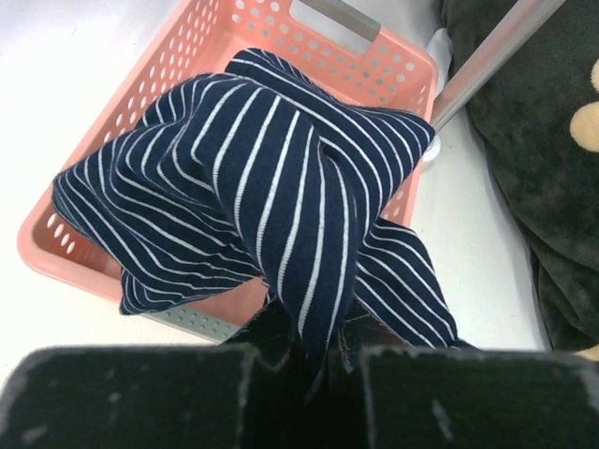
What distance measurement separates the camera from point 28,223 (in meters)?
0.209

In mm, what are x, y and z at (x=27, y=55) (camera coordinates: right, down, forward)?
(-213, -133, 328)

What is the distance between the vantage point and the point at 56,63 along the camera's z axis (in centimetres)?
33.3

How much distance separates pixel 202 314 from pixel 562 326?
1.118 ft

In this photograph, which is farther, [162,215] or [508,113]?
[508,113]

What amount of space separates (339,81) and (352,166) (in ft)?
1.065

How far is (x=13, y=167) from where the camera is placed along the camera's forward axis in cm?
29.5

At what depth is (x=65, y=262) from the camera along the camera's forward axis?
210mm

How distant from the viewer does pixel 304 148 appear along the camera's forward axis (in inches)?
4.05

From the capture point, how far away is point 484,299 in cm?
39.5

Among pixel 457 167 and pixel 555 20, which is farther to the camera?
pixel 457 167

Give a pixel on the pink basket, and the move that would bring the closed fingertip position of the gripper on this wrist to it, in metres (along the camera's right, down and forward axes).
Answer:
(207,56), offset (-0.091, -0.173, 0.230)

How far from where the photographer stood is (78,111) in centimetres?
32.5

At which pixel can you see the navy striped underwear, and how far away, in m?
(282, 186), 0.097 m

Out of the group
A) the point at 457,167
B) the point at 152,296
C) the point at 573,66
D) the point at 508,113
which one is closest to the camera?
the point at 152,296

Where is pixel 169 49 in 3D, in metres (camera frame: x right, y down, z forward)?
(-0.092, -0.126, 0.294)

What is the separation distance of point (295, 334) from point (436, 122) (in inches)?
13.01

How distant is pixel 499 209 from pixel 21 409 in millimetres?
485

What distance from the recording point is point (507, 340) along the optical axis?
15.24 inches
